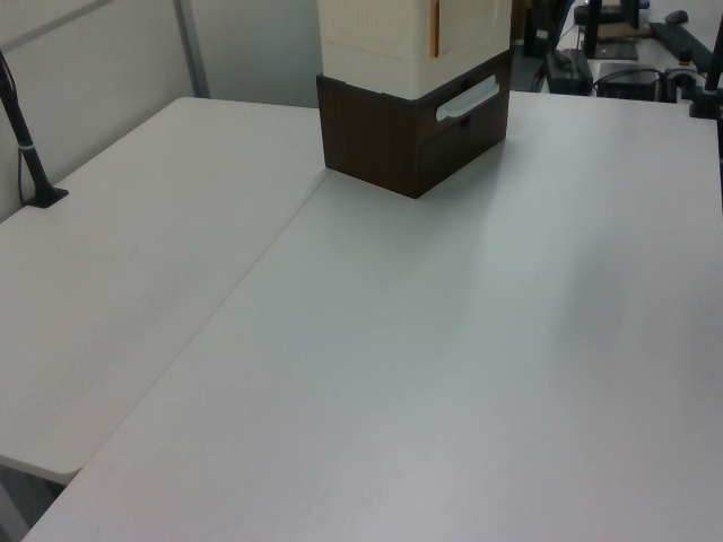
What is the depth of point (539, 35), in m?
1.047
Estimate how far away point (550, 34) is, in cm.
104.5
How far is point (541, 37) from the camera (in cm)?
104.8
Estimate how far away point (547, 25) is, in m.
1.011
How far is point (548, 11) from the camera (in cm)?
98.5
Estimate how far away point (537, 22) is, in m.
1.016
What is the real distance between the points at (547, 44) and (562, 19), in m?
0.047
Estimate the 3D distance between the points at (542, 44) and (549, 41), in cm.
1.1
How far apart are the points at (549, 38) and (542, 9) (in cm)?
7.1
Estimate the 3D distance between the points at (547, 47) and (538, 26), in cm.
4.5
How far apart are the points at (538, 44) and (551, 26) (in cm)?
4.0
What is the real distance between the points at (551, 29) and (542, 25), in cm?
2.1
